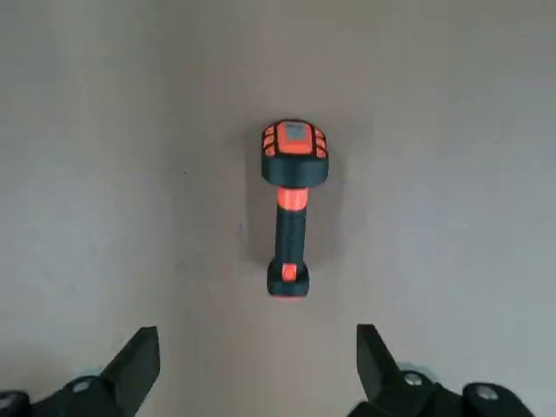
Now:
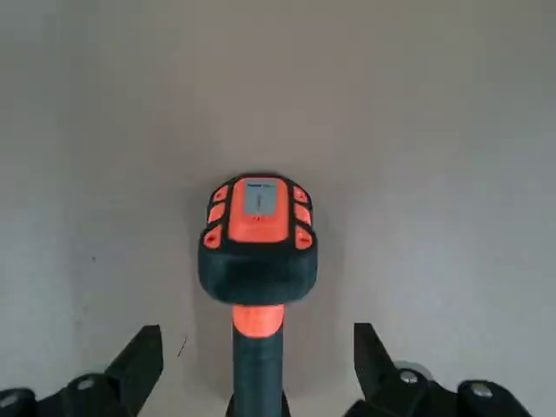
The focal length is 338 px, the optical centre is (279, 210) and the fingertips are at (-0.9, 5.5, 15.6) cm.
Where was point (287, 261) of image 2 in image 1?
[311, 162]
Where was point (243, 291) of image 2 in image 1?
[286, 178]
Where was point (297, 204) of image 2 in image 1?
[317, 137]
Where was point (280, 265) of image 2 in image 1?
[307, 164]
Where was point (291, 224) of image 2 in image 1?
[314, 145]
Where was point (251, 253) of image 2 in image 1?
[291, 157]
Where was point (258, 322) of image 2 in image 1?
[293, 199]
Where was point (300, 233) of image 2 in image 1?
[319, 151]
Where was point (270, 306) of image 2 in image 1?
[300, 189]
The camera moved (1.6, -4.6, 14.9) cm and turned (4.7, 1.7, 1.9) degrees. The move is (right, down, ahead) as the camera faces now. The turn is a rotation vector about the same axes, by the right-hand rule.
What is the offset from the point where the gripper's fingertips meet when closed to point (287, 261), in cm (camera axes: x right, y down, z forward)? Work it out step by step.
Same point in image 1: (311, 162)
Lens distortion: small
With the camera's turn undone = (311, 162) rotated by (-4.7, -1.7, -1.9) degrees = (300, 189)
Shift in y = 189 - 261 = -72 px
Pixels from centre = 189 - 210 = -21 px
Depth = (focal length * move down - pixels from centre * move ahead) / shift = (338 * (-4.6) - (-21) * 14.9) / (-72) = (-1554.8 - (-312.9)) / (-72) = -1241.9 / (-72) = 17.2 cm
Right of the camera = (x - centre x) * depth / focal length = (287 - 279) * 17.2 / 338 = 0.4 cm
Down from the camera = (y - centre y) * depth / focal length = (261 - 210) * 17.2 / 338 = 2.6 cm
From the fingertips = (right, down, depth) - fingertips = (0.4, 2.6, 17.2) - (-0.9, 5.5, 15.6) = (1.3, -2.9, 1.6) cm
Between the fingers? no
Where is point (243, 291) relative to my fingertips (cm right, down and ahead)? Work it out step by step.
Same point in image 1: (286, 178)
Lens distortion: small
With the camera's turn undone = (286, 178) rotated by (-4.7, -1.7, -1.9) degrees = (275, 206)
Shift in y = 206 - 291 = -85 px
Pixels from centre = 206 - 210 = -4 px
Depth = (focal length * move down - pixels from centre * move ahead) / shift = (338 * (-4.6) - (-4) * 14.9) / (-85) = (-1554.8 - (-59.6)) / (-85) = -1495.2 / (-85) = 17.6 cm
Right of the camera = (x - centre x) * depth / focal length = (243 - 279) * 17.6 / 338 = -1.9 cm
Down from the camera = (y - centre y) * depth / focal length = (291 - 210) * 17.6 / 338 = 4.2 cm
From the fingertips = (right, down, depth) - fingertips = (-1.9, 4.2, 17.6) - (-0.9, 5.5, 15.6) = (-1.0, -1.3, 2.0) cm
Between the fingers? no
